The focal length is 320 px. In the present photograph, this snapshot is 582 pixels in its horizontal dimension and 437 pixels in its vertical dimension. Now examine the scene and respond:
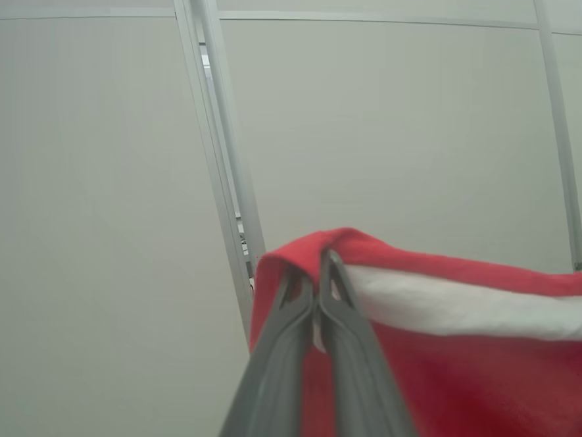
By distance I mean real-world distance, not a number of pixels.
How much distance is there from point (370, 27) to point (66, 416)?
39.76 inches

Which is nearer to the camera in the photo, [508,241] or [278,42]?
[278,42]

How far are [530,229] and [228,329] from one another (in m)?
0.922

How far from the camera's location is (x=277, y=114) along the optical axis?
707 mm

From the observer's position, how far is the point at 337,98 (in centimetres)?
74.8

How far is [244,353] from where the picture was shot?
0.649 meters

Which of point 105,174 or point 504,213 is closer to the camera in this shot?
point 105,174

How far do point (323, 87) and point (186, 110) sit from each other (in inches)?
11.93

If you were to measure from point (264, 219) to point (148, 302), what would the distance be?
26.7 centimetres

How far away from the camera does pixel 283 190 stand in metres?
0.703

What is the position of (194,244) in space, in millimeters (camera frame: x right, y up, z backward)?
(-183, -51, -636)

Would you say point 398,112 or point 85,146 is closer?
point 85,146

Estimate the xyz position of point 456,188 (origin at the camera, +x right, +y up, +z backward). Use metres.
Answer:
(0.450, 0.082, -0.841)

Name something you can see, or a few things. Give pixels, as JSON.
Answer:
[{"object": "garment", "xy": [492, 366]}]

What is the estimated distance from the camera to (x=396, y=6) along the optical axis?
0.803m

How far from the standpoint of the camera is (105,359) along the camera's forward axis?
1.883ft

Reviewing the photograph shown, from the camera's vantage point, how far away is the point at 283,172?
0.705 meters

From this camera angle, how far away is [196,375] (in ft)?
2.025
